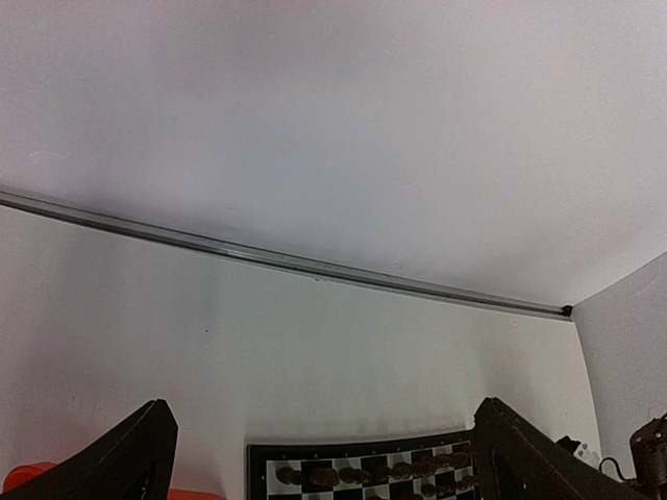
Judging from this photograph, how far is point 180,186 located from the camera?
0.326 metres

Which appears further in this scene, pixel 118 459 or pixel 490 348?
pixel 490 348

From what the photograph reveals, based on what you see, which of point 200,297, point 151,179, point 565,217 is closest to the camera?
point 151,179

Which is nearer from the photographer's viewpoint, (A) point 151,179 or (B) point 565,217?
(A) point 151,179

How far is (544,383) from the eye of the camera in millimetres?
501

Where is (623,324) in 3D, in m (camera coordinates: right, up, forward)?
(0.636, -0.170, 0.551)

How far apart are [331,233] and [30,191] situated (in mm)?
361

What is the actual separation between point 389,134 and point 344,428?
0.289 metres

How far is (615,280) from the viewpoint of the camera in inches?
22.89

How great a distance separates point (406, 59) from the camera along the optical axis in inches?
8.87

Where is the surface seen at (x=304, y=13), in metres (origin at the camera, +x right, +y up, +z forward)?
(-0.012, 0.149, 0.195)

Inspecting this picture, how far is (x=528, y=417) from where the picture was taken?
17.58 inches

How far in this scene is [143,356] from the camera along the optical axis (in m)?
0.287

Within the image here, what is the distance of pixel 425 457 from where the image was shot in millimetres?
327

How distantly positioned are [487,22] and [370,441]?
39.6 centimetres

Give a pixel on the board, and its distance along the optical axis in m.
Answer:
[348,485], 0.286 m

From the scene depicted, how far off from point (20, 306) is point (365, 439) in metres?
0.374

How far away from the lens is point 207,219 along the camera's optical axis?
36.9cm
